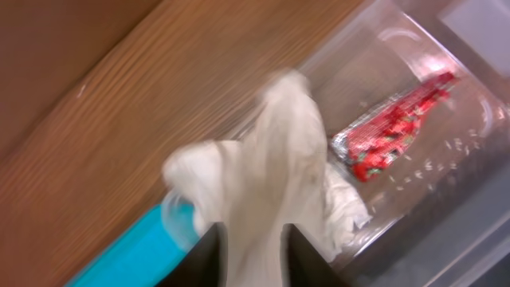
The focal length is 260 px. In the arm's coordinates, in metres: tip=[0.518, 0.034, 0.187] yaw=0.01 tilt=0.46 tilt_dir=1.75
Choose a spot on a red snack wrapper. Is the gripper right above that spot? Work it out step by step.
Red snack wrapper: at (374, 140)
Where the gripper would land: (268, 178)
Offset right in the picture ≈ 0.105 m
Offset up in the picture ≈ 0.041 m
Picture right, in the arm's axes = (cos(yaw), sin(yaw)) = (cos(0.01), sin(0.01)) = (1.000, 0.010)
Picture up, in the arm's axes = (-sin(yaw), cos(yaw)) = (-0.010, 1.000)
Move = offset right · picture right + offset up · picture up = 0.105 · (1.000, 0.010) + 0.041 · (-0.010, 1.000) = (0.105, 0.042) m
Goal = tip + move = (0.518, 0.034) + (0.105, 0.042) = (0.623, 0.076) m
Length of the move = √(0.105² + 0.042²) = 0.113 m
Lined up (within 0.02 m)? 0.113 ≥ 0.02, so no
